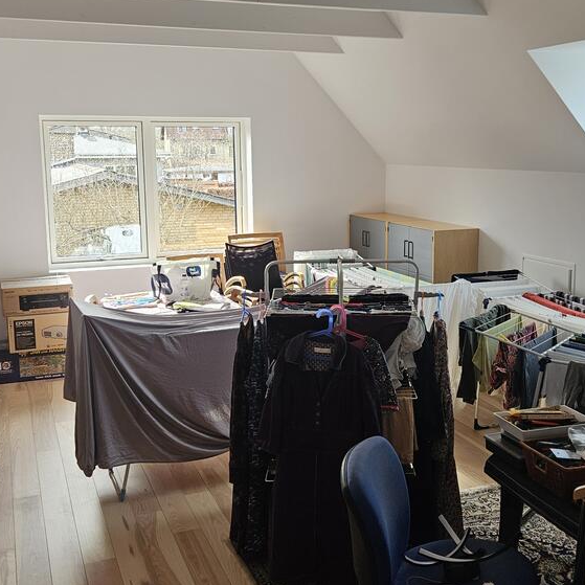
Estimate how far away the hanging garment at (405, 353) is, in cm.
317.0
